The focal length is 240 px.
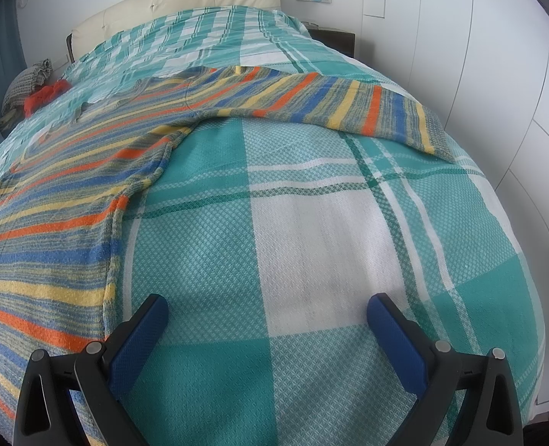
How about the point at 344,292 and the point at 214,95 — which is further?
the point at 214,95

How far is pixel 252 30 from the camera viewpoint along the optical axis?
2.766ft

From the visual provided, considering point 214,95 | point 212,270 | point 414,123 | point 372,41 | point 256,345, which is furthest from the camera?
point 372,41

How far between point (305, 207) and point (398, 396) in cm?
11.7

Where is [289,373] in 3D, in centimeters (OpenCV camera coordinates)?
(0.7, 6.6, 8.8)

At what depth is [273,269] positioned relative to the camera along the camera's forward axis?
4.61 inches

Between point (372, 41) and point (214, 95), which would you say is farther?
point (372, 41)

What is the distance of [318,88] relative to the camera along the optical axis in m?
0.226

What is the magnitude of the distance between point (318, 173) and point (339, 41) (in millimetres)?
1552

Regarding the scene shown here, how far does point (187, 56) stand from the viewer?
1.332ft

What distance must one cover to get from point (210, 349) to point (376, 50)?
1.849 m

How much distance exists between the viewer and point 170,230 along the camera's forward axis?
13.2 cm

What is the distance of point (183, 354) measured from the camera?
91mm

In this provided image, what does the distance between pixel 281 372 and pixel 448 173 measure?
18.8cm

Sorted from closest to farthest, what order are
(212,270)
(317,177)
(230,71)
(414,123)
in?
(212,270) → (317,177) → (414,123) → (230,71)

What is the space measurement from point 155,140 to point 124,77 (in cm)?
37.2

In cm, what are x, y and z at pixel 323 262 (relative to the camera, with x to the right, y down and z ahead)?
(2.6, 2.0, 11.9)

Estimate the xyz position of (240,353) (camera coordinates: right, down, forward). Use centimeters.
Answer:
(-1.5, 5.8, 9.3)

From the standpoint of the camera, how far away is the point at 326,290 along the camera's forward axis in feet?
0.363

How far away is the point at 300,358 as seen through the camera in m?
0.092

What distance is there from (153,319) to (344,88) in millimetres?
271

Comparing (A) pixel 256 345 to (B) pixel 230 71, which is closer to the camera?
(A) pixel 256 345

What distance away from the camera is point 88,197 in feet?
0.482
